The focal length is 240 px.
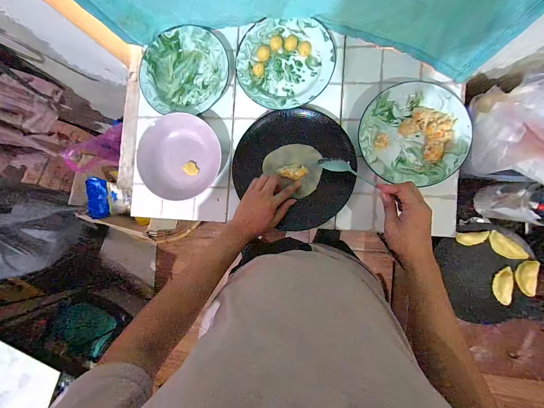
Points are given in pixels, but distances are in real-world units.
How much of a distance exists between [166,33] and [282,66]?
28.5 centimetres

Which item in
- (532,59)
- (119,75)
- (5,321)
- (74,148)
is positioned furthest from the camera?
(5,321)

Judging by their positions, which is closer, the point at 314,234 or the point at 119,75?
the point at 314,234

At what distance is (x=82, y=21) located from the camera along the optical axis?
0.491 metres

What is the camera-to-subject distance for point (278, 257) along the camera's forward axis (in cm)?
43.0

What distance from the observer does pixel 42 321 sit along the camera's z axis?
1090 millimetres

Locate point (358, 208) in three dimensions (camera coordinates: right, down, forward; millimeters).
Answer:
(190, 9, 524)

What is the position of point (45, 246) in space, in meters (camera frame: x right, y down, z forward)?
(-1.053, 0.197, 1.106)

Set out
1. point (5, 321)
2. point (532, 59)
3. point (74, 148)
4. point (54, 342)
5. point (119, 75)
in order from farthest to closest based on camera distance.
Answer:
point (54, 342) > point (5, 321) > point (74, 148) > point (119, 75) > point (532, 59)

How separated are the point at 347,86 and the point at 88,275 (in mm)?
1614

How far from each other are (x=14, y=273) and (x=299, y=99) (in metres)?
1.397

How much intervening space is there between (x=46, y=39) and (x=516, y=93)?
1.010 meters

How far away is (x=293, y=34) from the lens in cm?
54.2

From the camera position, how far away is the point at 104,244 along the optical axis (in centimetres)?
141.7

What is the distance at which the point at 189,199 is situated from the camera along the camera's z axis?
574 millimetres

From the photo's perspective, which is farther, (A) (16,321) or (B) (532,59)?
(A) (16,321)

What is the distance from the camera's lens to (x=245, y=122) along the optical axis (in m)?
0.564

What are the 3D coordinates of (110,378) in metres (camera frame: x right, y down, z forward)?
(-0.173, 0.187, 0.255)

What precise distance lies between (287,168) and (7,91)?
715 millimetres

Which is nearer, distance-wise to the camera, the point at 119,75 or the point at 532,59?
the point at 532,59

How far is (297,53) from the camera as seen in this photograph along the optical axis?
547 millimetres

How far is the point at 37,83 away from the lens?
643 millimetres

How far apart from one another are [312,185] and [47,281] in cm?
142.3
